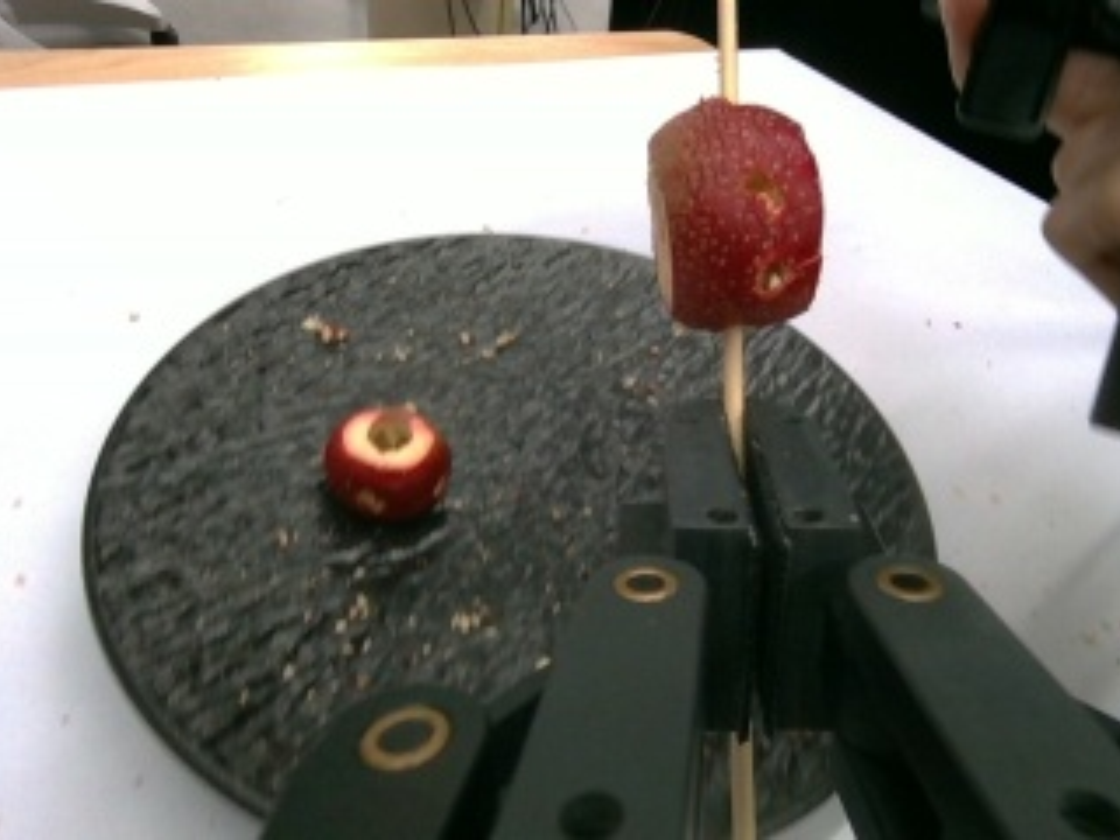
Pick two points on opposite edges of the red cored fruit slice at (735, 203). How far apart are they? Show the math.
Physical span: about 2.5 cm
Endpoints: (735, 106), (735, 323)
Apparent span = 323 - 106 = 217 px
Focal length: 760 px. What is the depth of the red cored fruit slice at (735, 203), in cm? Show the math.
Depth = focal length * physical span / apparent span = 760 * 2.5 / 217 = 8.8 cm
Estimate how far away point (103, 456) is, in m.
0.168
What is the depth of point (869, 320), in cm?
32.5
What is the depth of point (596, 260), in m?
0.274
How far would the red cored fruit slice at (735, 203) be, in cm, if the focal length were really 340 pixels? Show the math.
Depth = focal length * physical span / apparent span = 340 * 2.5 / 217 = 3.9 cm
